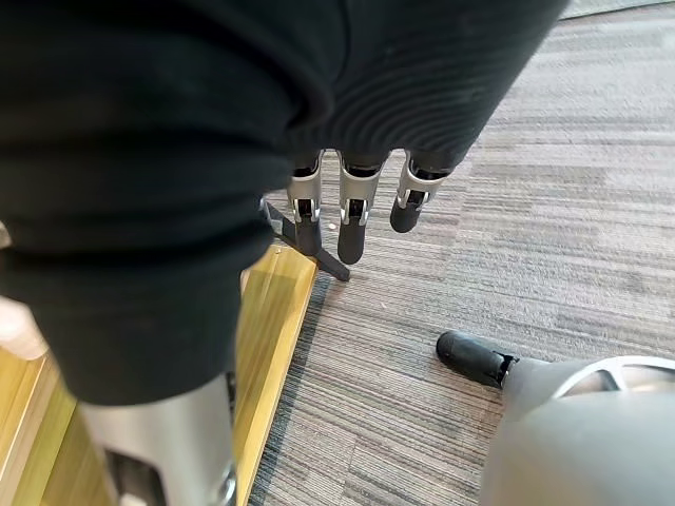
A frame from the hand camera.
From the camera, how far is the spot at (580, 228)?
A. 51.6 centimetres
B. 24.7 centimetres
A. 51.6 centimetres
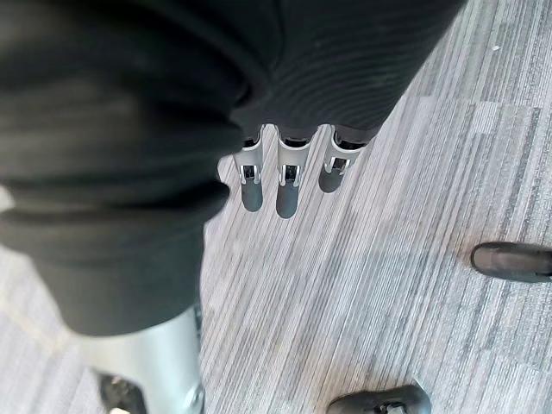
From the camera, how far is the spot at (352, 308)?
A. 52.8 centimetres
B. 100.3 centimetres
A. 52.8 centimetres
